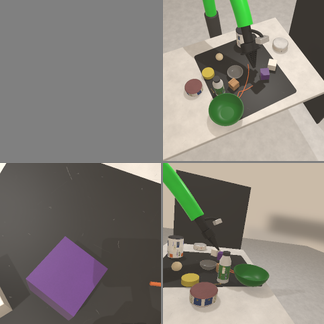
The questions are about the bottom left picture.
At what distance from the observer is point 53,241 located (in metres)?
0.218

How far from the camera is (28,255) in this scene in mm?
211

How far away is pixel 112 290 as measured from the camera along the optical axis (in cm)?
20.8

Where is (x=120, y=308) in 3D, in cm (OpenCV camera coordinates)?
(3.6, 5.8, 20.3)

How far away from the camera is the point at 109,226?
0.761ft

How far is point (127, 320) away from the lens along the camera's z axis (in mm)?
200

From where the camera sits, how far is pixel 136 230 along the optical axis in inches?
9.23

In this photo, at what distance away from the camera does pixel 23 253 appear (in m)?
0.211

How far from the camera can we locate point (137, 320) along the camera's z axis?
20.1cm

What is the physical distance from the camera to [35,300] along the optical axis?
198mm

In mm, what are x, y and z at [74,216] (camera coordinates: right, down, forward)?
(-6, -29, 231)
